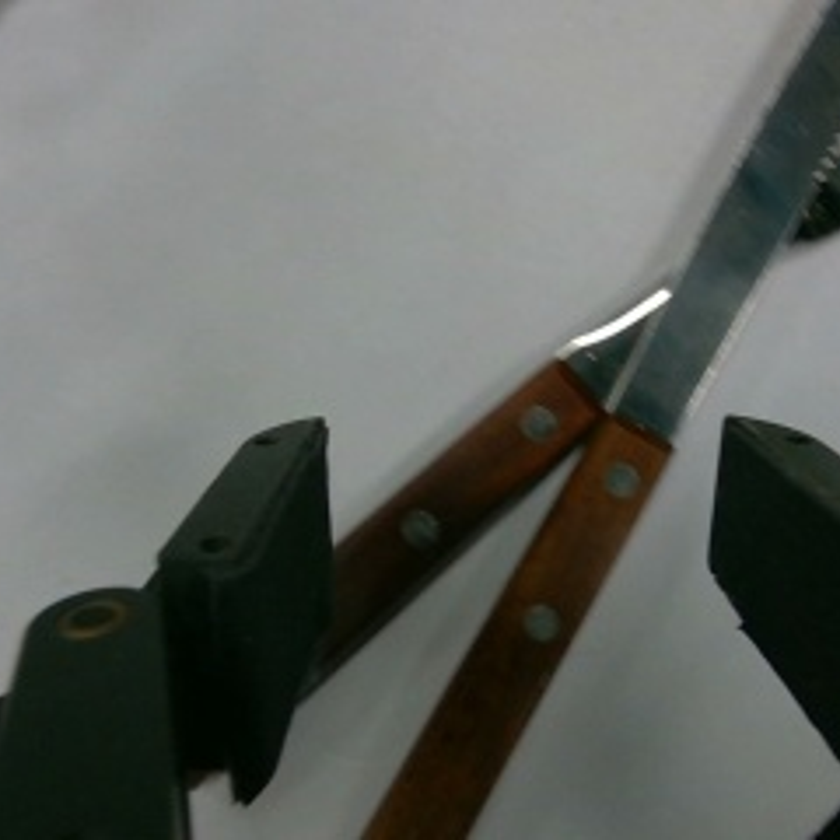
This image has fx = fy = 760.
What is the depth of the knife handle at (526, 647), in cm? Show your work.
True span ~ 1.6 cm
Endpoints: (483, 623), (559, 666)
Span in the image = sqrt((559 - 483)**2 + (666 - 623)**2) = 87 px
Distance = focal length * true span / span in the image = 760 * 1.6 / 87 = 14.0 cm
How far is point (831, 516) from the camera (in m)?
0.078
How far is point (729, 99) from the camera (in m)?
0.141
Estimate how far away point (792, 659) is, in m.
0.086
